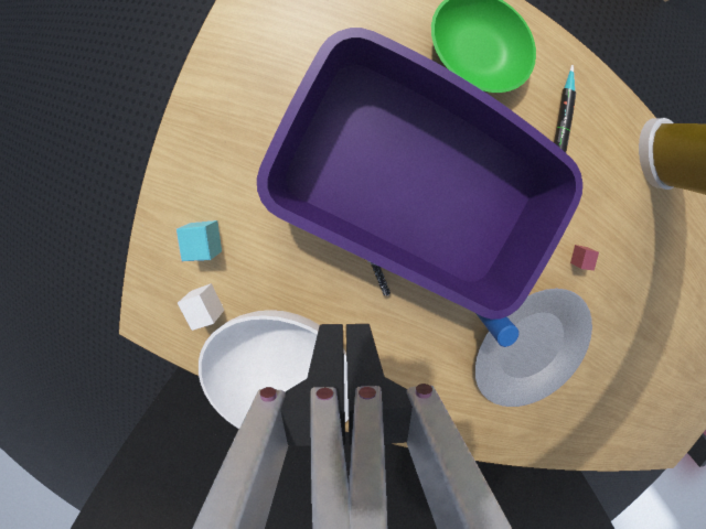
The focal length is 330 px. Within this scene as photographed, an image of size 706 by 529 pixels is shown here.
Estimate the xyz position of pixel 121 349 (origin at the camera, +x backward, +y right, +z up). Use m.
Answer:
(-1.323, -1.170, -0.433)

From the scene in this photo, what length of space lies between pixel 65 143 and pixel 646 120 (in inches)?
73.91

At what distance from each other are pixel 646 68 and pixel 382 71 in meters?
1.728

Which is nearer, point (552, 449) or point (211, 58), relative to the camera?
point (211, 58)

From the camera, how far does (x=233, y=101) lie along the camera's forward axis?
0.260m

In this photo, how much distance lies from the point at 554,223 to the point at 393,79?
7.26 inches

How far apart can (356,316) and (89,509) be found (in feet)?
1.780

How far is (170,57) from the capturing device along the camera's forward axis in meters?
0.937

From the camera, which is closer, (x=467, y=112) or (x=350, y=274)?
(x=467, y=112)

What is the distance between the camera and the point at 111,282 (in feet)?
3.979

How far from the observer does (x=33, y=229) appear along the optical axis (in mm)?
1124

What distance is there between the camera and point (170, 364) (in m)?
1.339

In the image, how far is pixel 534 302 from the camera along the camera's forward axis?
1.011ft

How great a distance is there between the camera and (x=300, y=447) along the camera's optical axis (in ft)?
2.146

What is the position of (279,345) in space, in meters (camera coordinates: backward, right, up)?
(-0.331, -0.077, -0.086)

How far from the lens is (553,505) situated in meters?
0.690

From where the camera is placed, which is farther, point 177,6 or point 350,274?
point 177,6

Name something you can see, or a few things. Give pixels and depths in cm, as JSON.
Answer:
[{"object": "bin", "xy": [419, 173], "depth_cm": 28.0}, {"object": "block", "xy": [199, 240], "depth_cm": 26.8}, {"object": "bowl", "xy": [257, 359], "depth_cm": 33.6}, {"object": "bolt", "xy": [380, 279], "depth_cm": 30.1}, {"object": "cylinder", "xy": [501, 330], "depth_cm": 23.9}, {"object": "marker", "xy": [566, 112], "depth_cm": 24.8}]
